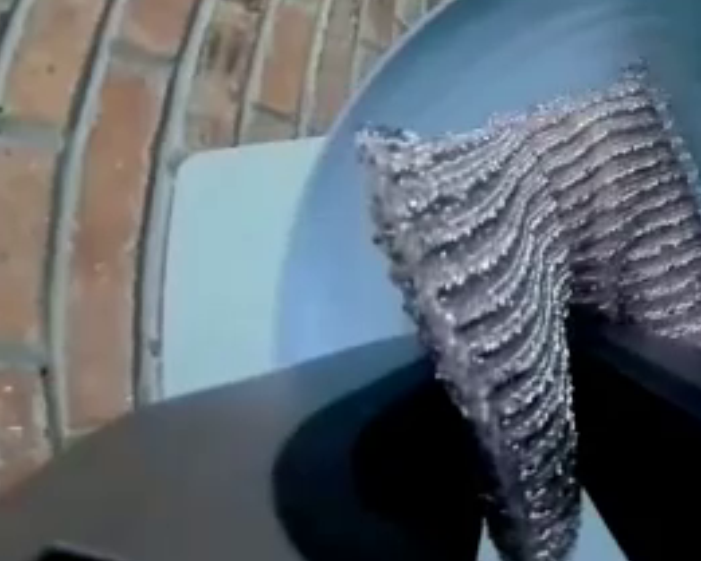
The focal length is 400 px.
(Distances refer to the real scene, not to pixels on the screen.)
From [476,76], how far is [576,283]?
70 millimetres

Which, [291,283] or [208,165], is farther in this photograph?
[208,165]

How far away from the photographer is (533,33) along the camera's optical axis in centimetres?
9.6

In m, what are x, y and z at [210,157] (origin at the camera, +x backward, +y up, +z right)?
(-0.259, 0.070, -0.089)

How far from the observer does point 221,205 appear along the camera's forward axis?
250 millimetres

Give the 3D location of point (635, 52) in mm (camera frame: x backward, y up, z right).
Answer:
(-84, 62, 79)

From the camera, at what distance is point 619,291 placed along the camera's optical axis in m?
0.093

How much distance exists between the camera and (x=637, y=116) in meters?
0.083

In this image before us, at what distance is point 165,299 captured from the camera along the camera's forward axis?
0.298 meters

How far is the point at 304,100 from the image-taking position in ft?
1.212

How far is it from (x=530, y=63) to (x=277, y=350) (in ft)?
0.415

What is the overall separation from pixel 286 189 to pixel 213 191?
0.068 metres

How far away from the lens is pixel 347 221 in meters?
0.146

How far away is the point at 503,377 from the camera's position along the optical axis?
0.081 metres

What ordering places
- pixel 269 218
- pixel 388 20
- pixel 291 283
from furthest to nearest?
1. pixel 388 20
2. pixel 269 218
3. pixel 291 283

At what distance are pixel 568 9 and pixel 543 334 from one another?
0.091m

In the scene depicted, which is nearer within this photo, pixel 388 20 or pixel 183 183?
pixel 183 183
